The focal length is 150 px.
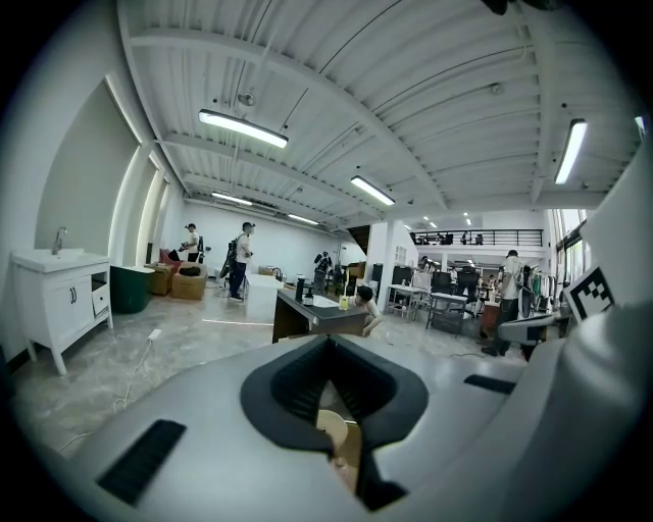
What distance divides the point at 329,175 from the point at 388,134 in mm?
1647

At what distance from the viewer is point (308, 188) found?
11.871 ft

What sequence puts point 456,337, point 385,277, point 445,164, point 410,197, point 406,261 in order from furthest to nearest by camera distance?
point 406,261 → point 385,277 → point 410,197 → point 456,337 → point 445,164

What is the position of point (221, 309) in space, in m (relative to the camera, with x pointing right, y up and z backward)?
(-1.855, -0.890, -2.414)

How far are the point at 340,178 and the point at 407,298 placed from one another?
10.730 ft

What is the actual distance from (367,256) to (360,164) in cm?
308.3

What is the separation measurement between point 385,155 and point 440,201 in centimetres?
160.3

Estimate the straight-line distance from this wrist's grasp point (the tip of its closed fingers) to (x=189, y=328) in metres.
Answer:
2.353

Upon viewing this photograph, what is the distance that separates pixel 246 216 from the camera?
454.7 centimetres

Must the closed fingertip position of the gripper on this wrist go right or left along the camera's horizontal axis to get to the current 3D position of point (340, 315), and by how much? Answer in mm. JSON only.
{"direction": "right", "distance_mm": 95}

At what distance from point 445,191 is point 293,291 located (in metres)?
3.422

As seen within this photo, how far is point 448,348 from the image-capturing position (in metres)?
1.882

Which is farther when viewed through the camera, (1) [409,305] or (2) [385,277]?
(2) [385,277]

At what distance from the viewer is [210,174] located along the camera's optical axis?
3.089m

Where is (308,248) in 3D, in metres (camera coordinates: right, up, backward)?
(-0.554, 0.406, -5.186)

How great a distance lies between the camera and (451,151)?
5.027 ft

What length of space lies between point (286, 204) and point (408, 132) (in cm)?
373.5

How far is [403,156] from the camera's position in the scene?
1.723 m

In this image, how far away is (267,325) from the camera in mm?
2212

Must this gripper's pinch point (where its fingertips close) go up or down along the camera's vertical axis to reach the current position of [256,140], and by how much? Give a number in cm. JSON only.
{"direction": "up", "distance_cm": 200.2}

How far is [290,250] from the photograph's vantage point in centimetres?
495.8

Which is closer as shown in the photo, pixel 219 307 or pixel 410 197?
pixel 219 307

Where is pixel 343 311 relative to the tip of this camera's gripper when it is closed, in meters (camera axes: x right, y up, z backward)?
(0.126, -0.323, -0.984)

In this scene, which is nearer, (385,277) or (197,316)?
(197,316)

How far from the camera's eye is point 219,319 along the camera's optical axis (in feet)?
6.594

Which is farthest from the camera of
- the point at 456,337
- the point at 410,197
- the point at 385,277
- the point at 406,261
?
the point at 406,261

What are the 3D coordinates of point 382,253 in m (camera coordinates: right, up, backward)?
(1.912, 0.230, -4.983)
